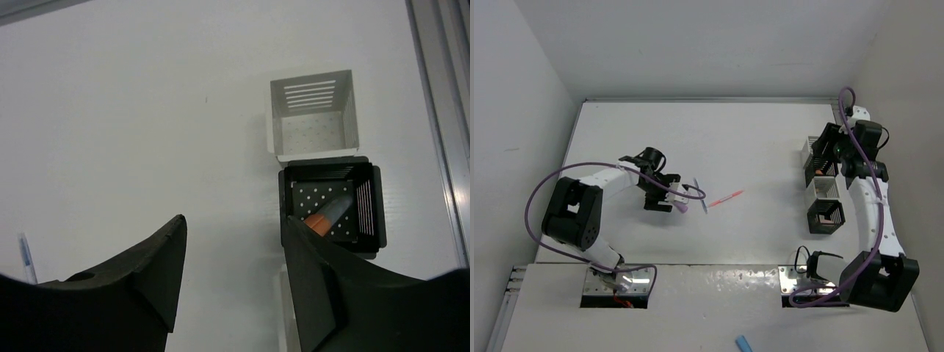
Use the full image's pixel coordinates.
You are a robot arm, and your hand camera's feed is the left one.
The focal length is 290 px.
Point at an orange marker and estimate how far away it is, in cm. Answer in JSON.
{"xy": [327, 213], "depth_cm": 28.6}
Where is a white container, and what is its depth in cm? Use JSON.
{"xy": [312, 88], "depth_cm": 29.3}
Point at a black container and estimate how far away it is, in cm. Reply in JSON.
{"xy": [367, 198], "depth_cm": 26.6}
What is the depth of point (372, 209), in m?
0.251
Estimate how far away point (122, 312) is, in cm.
6.4
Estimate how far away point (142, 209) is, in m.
0.403
